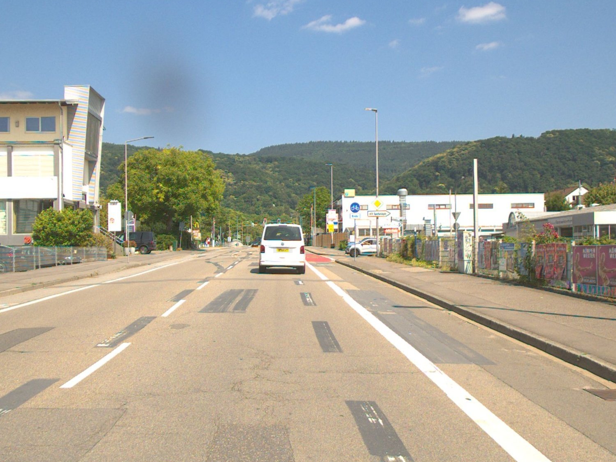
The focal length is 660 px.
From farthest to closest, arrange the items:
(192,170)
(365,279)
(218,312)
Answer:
(192,170), (365,279), (218,312)

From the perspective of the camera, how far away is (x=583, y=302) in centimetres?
1350

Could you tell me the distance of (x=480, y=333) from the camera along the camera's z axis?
11228mm

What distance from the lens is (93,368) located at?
7.71m

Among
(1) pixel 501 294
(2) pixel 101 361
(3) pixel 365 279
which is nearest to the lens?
(2) pixel 101 361

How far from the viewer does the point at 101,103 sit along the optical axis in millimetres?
57261

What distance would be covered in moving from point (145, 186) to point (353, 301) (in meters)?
60.6

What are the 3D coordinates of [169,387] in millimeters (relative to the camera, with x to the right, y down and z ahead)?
(-1418, 1526, 6770)

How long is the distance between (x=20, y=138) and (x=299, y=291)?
130 ft

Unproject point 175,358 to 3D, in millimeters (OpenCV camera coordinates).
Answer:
(-1673, 1544, 8362)

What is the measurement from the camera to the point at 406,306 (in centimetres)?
1526

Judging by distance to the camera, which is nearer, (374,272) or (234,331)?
(234,331)

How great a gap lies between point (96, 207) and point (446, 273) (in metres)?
42.9

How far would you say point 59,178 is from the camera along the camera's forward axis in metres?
49.1

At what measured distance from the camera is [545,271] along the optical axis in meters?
17.3

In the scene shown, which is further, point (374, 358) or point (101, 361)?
point (374, 358)

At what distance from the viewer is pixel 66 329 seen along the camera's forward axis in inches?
435

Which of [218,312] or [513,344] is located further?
[218,312]

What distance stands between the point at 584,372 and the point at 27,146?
4831cm

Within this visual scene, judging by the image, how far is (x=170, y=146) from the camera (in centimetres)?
7764

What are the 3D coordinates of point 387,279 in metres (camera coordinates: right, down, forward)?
(2.75, 1.60, 23.05)

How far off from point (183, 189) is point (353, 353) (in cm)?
6585

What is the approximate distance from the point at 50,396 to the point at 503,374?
5.01 metres
